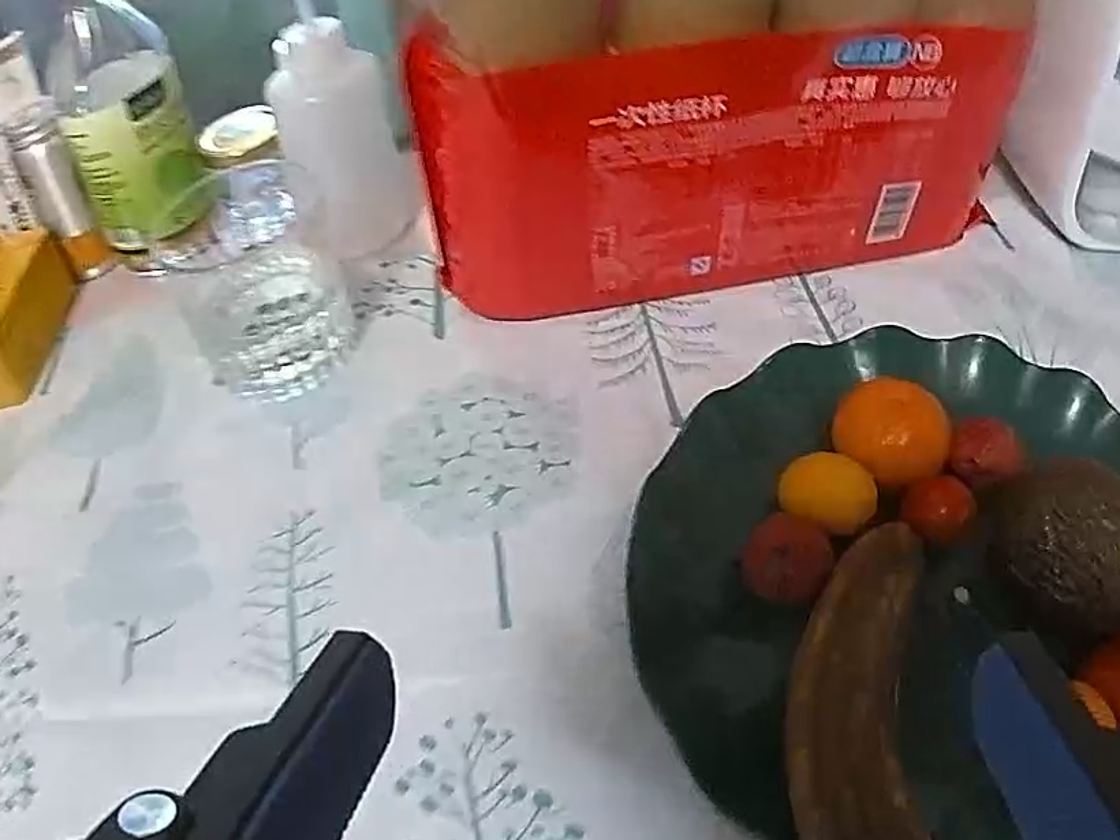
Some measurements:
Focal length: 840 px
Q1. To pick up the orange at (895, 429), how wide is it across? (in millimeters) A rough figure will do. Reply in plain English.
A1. My estimate is 47 millimetres.

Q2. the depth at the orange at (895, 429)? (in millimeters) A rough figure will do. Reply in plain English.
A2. It's about 311 millimetres away.

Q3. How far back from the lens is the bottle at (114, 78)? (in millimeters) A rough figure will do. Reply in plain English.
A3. The depth is 347 millimetres.

